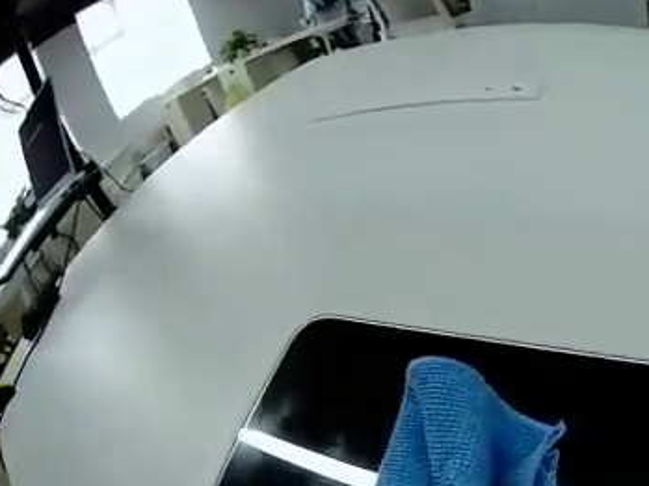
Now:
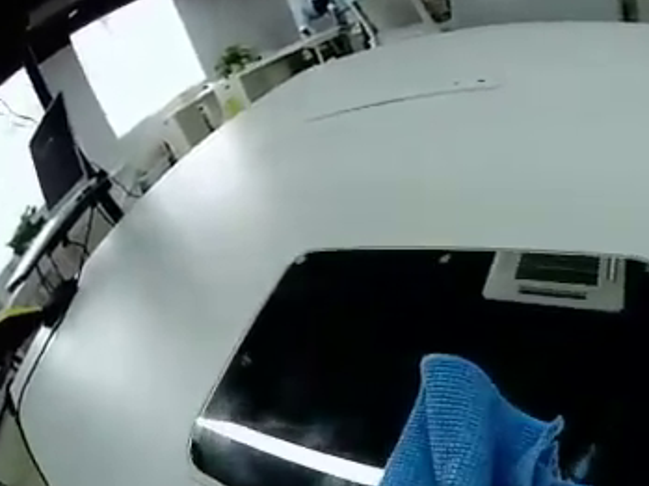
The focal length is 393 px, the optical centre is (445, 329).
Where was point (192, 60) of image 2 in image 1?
[198, 42]
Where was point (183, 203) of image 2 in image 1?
[171, 210]
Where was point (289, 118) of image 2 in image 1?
[290, 116]
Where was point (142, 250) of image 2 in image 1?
[125, 263]
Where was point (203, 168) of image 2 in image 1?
[196, 168]
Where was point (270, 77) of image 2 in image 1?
[276, 64]
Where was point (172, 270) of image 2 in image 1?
[153, 299]
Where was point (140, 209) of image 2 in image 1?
[128, 209]
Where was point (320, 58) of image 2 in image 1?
[328, 48]
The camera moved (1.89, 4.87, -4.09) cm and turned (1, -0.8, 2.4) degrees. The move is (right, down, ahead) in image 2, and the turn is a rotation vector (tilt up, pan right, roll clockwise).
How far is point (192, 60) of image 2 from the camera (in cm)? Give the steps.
Match in image 1: (198, 42)
Lens distortion: too large to triangulate
Depth ≈ 330.2 cm
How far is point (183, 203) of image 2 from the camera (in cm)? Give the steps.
Match in image 1: (171, 210)
Lens distortion: too large to triangulate
Depth ≈ 45.8 cm
